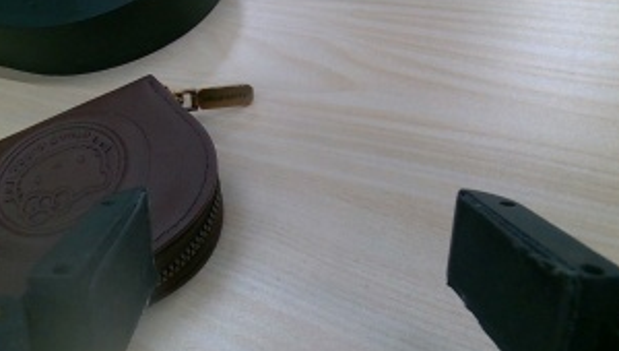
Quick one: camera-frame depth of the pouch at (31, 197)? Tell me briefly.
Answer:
Roughly 0.143m.
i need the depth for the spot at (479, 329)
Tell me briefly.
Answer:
The spot at (479, 329) sits about 0.139m away.
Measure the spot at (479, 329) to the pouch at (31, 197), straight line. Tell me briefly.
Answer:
About 0.150m, straight-line.
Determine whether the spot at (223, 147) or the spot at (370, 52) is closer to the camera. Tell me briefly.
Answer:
The spot at (223, 147) is nearer the lens.
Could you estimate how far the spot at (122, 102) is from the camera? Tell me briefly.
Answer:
The depth is 0.170m.
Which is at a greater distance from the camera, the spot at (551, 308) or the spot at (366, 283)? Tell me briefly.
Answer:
The spot at (366, 283) sits farther back.
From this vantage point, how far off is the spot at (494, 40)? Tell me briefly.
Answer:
Somewhere near 0.215m.
